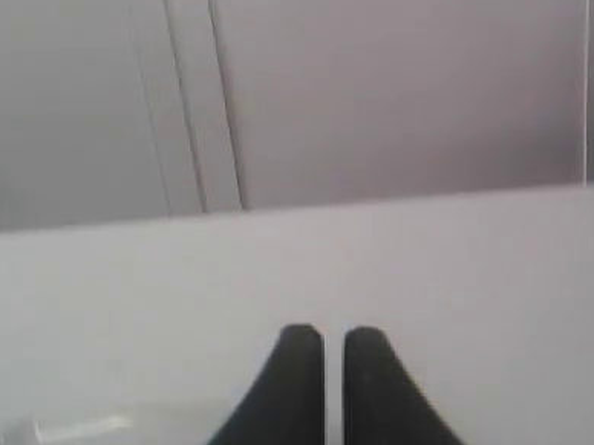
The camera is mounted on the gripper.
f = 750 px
<question>camera to the point at (483, 45) distance pls
A. 1788 millimetres
B. 6861 millimetres
C. 3503 millimetres
D. 913 millimetres</question>
<answer>D. 913 millimetres</answer>
<question>Find the distance between the point at (109, 161) and the camera.
A. 2175 millimetres
B. 1065 millimetres</question>
<answer>B. 1065 millimetres</answer>
<question>The point at (152, 312) — depth?
A. 1309 millimetres
B. 657 millimetres
C. 927 millimetres
D. 1848 millimetres</question>
<answer>B. 657 millimetres</answer>
<question>Determine whether the point at (348, 233) is located at a distance greater than 400 millimetres from the camera.
A. No
B. Yes</question>
<answer>B. Yes</answer>
